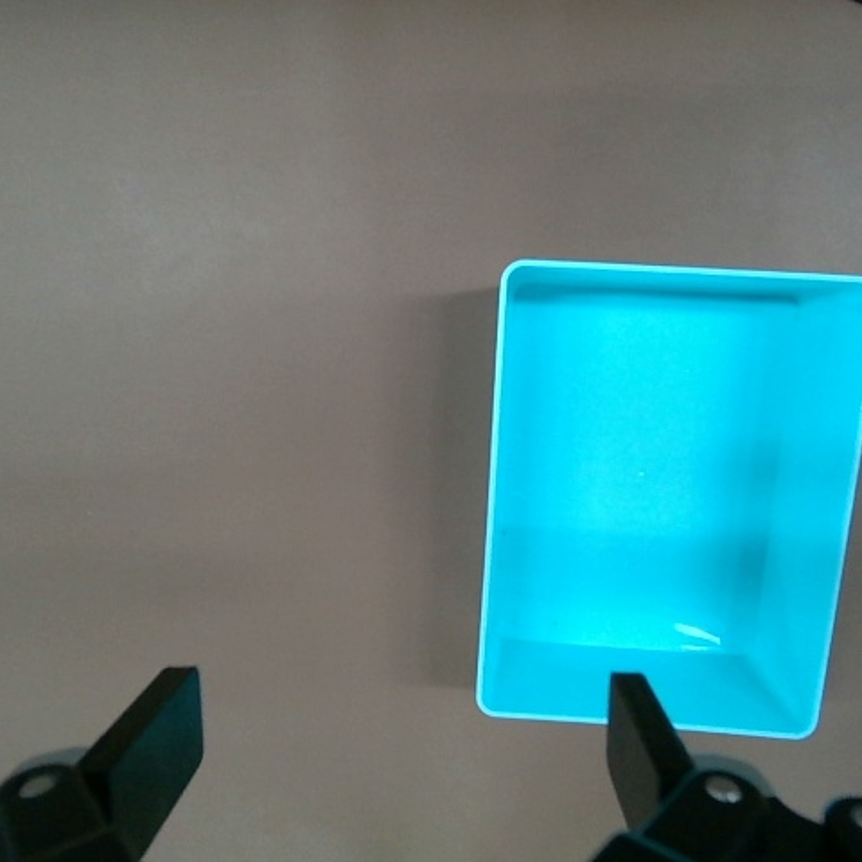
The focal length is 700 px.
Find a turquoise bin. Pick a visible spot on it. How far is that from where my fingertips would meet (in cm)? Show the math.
Where the fingertips would meet: at (411, 686), depth ≈ 16.4 cm
Turquoise bin: at (681, 408), depth ≈ 54.5 cm
Ahead = object depth − fingertip depth = 54.5 − 16.4 = 38.1 cm
Right of the fingertips ≈ 18.7 cm
Down from the fingertips ≈ -8.0 cm
Distance = √(ahead² + right² + down²) = √(38.1² + 18.7² + (-8.0)²) = 43.2 cm
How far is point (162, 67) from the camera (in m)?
0.525
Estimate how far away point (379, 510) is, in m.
0.577
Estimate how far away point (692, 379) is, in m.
0.541
